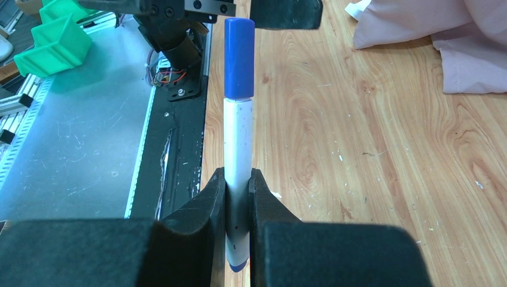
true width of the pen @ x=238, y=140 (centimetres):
1.2
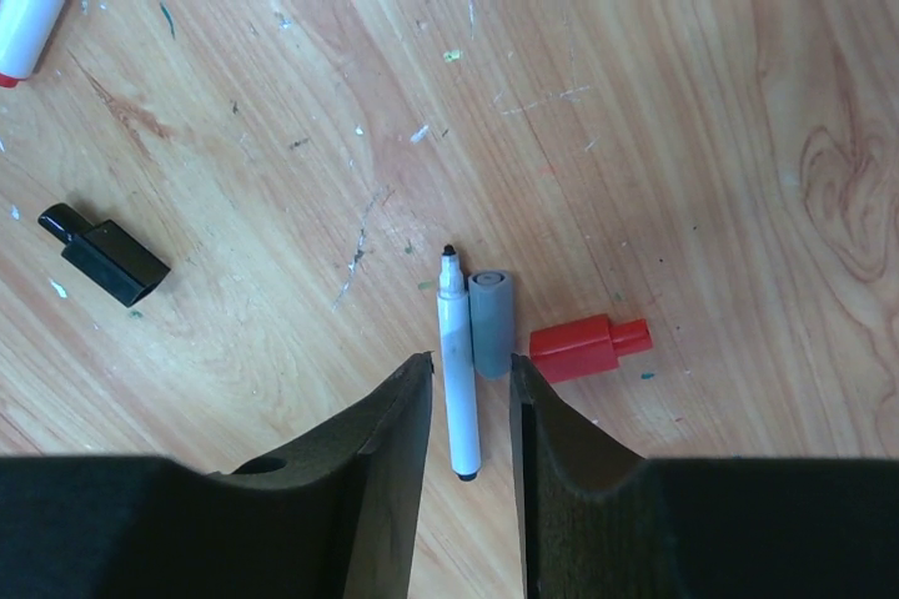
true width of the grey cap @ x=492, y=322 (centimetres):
1.3
